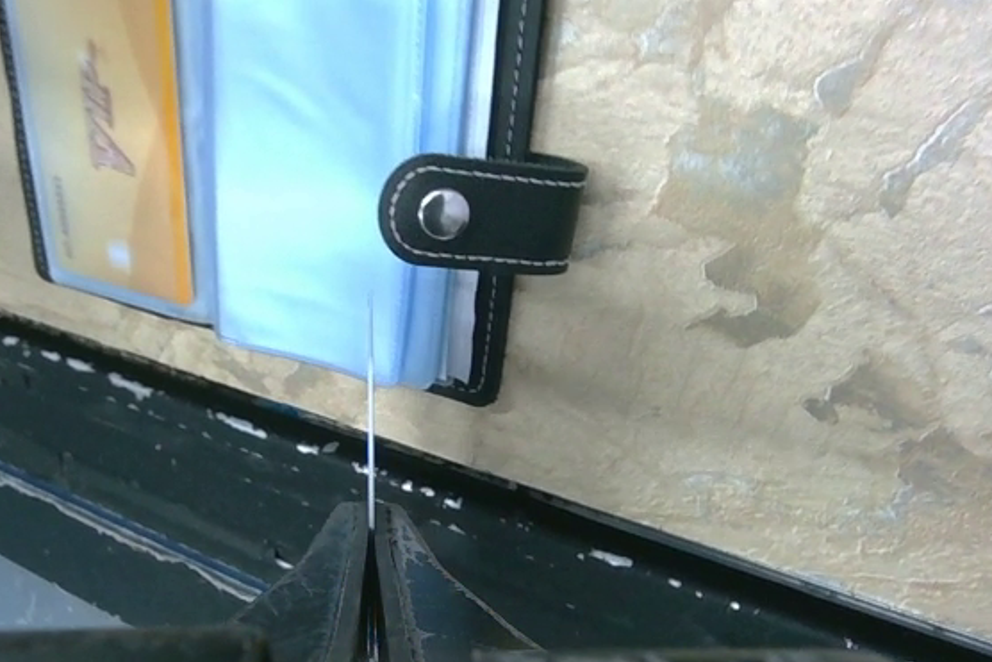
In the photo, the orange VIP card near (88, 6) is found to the left of the gripper.
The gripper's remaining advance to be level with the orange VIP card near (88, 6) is 4.7 in.
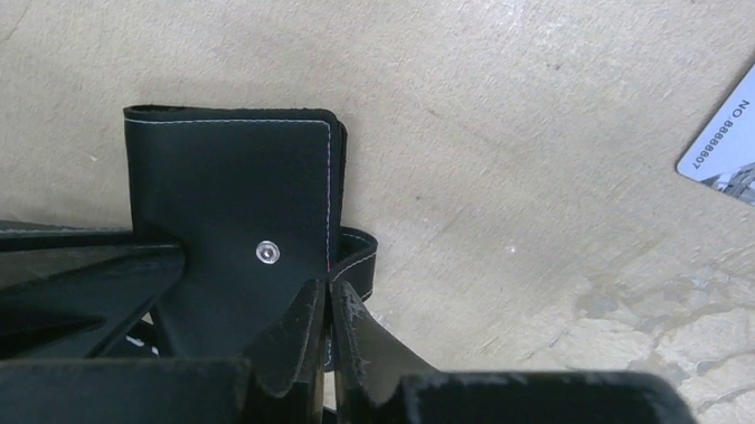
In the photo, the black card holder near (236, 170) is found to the left of the gripper.
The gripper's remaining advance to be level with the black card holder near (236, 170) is 1.6 in.
